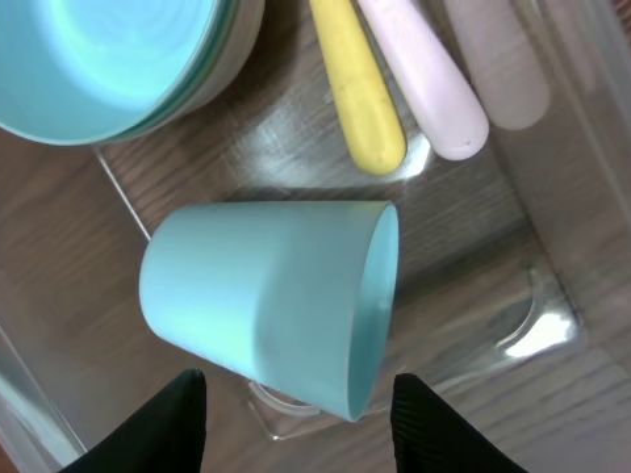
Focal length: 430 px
To wedge a folded napkin into the gap between the teal cup at (270, 273) and the yellow spoon at (367, 111), which side of the teal cup at (270, 273) should it go against, from the camera's view: left or right?
right

Moving sideways, through which edge could the teal bowl at (69, 67) leave the frame after the shorter trip: left or right?
left

In a selfie-style mirrored version of this photo, is the teal bowl at (69, 67) on the left side?
no

If the items were listed from top to bottom as they appear in the image, would the teal cup at (270, 273) come after the yellow spoon at (367, 111)?
yes

